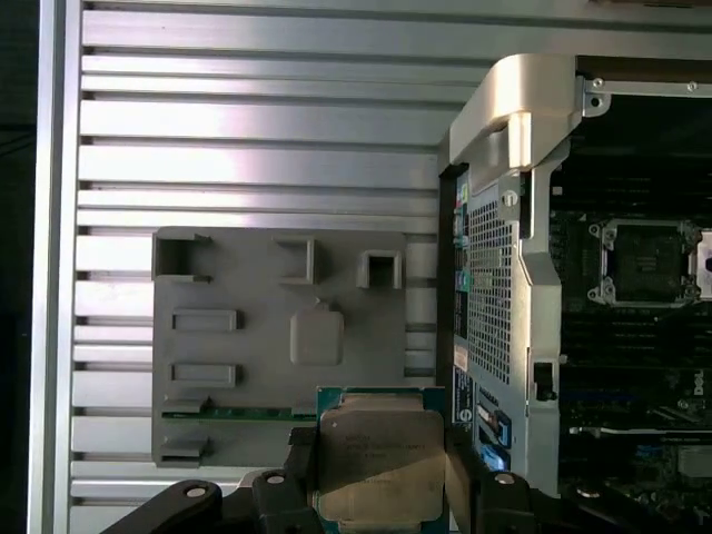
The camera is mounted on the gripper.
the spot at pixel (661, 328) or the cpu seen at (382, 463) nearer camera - The cpu seen at (382, 463)
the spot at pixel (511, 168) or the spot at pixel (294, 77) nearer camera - The spot at pixel (511, 168)
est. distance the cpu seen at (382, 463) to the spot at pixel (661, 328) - 341mm
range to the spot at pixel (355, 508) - 149mm
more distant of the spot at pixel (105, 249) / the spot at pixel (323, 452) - The spot at pixel (105, 249)
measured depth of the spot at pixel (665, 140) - 337mm
